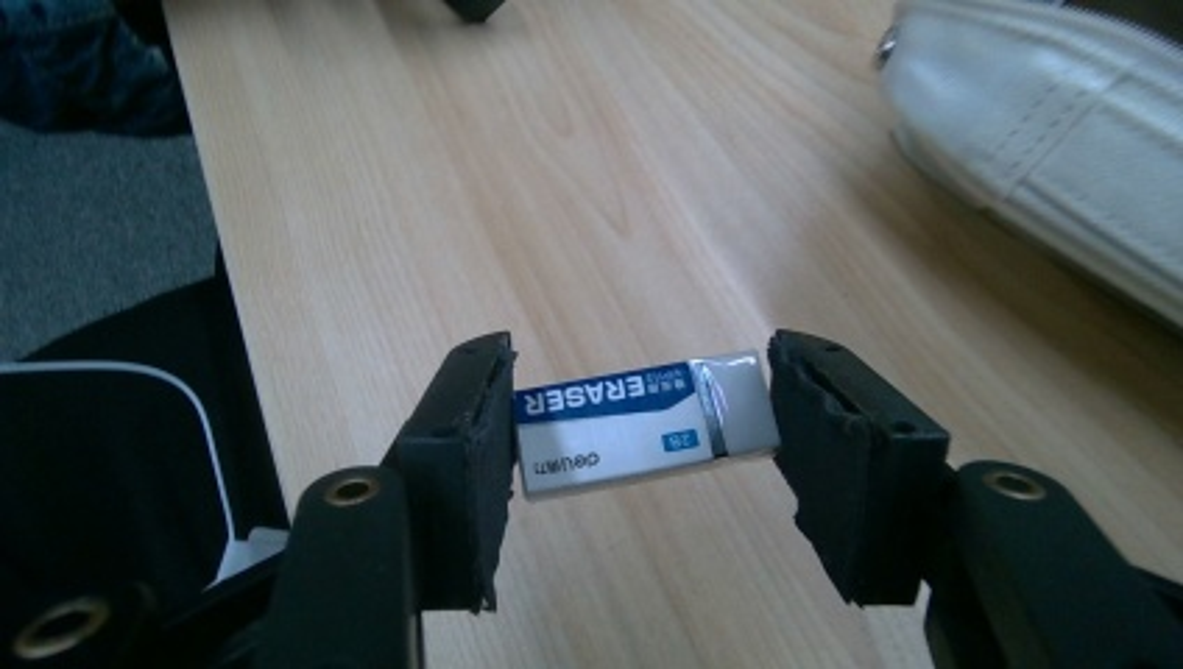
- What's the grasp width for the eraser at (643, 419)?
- 1.5 cm
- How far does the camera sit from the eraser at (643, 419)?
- 8.7 cm
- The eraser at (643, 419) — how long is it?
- 3.8 cm
